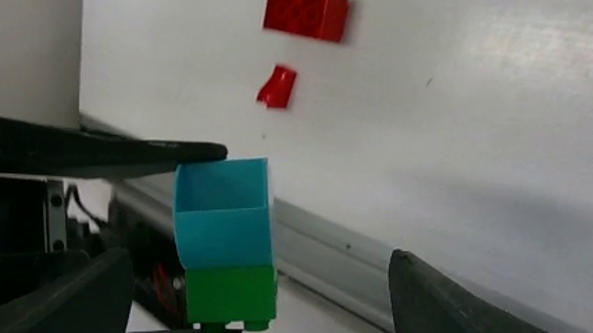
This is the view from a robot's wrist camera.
Would a student be correct in claiming the camera is closer to the red lego at (310,14) than to the green brick at (238,293)?
no
Suppose a sound pulse were emitted from the camera. Which would it hit sooner, the red lego at (310,14) or the green brick at (238,293)?
the green brick
